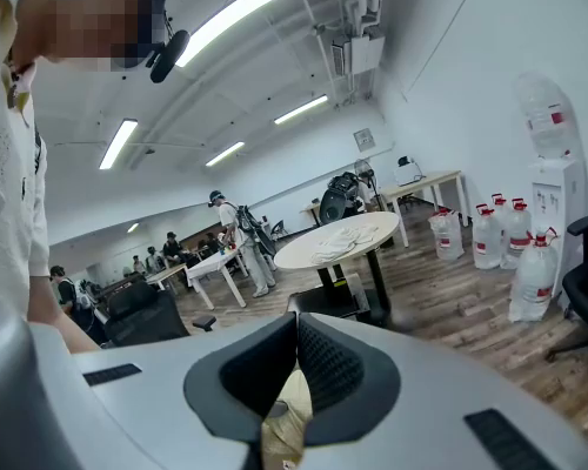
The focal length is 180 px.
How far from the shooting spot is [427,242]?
219.7 centimetres

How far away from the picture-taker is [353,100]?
4.598 m

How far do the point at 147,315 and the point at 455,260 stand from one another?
9.480 feet

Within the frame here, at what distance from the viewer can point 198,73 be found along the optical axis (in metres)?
2.207

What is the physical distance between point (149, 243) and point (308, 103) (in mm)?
7046

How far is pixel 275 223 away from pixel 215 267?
423.3cm

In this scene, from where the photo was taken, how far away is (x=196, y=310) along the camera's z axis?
319.8 centimetres

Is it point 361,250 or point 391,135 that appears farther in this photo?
point 391,135

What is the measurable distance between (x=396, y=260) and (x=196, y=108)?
16.011 ft

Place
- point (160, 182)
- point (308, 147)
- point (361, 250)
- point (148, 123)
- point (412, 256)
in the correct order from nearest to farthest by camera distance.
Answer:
point (361, 250) < point (412, 256) < point (148, 123) < point (160, 182) < point (308, 147)

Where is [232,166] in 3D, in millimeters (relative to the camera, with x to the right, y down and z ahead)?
(-2397, -2648, 6309)

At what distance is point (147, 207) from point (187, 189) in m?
1.666

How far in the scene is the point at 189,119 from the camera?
3330mm

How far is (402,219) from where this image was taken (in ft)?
11.920

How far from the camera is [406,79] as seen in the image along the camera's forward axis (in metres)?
2.192

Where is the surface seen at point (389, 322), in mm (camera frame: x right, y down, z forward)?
(794, 739, 1294)

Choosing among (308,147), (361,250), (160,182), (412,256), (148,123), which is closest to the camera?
(361,250)

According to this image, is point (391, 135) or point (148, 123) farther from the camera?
point (391, 135)

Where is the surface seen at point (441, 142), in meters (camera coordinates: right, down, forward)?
(2.427, -1.477, 2.159)

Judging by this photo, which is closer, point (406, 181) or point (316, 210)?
point (406, 181)

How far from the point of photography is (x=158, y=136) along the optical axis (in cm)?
306.9

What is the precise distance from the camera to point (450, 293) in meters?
1.209

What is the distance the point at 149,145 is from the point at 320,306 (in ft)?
13.079
